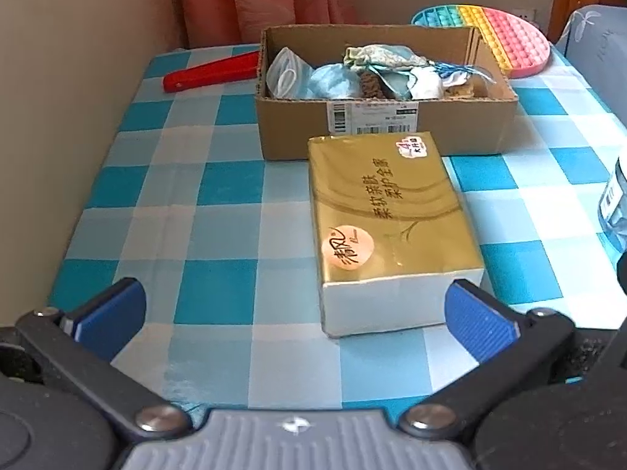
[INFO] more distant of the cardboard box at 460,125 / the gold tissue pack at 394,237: cardboard box
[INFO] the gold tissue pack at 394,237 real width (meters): 0.095
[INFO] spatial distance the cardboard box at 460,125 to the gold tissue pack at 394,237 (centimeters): 16.3
